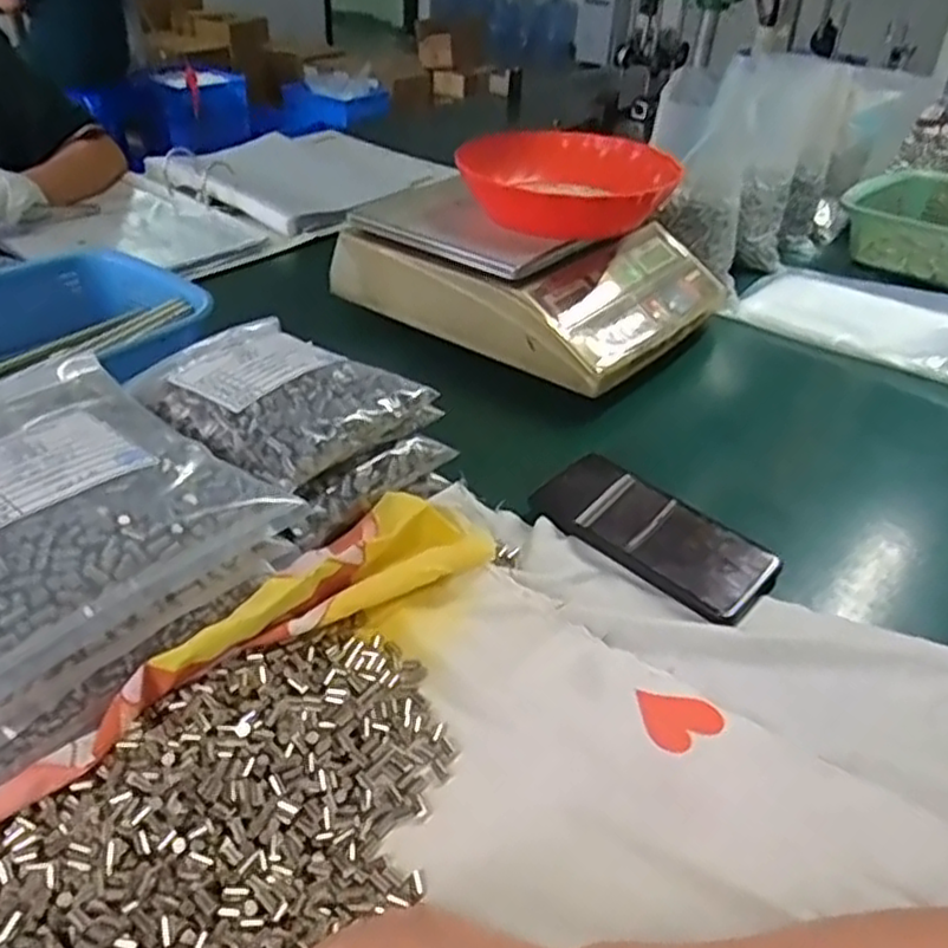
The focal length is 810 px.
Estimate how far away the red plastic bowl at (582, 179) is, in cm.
78.6
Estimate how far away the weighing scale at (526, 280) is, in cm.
83.4
